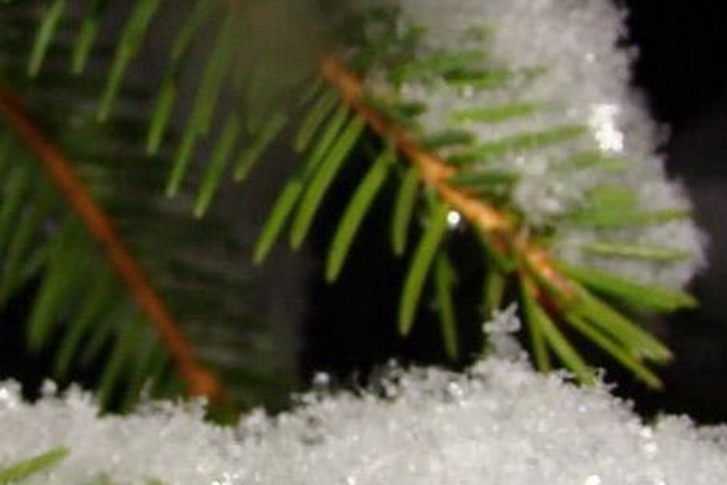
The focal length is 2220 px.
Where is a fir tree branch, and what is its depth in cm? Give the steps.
Pixel: (508, 245)
Edge pixels: (321, 66), (654, 383)
Span in the image = √((654 - 321)² + (383 - 66)²) = 460 px
True span ≈ 5.6 cm
Distance = focal length · true span / span in the image = 2220 · 5.6 / 460 = 27.0 cm
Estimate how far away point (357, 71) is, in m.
0.274
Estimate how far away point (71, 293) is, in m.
0.303
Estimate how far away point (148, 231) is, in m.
0.308
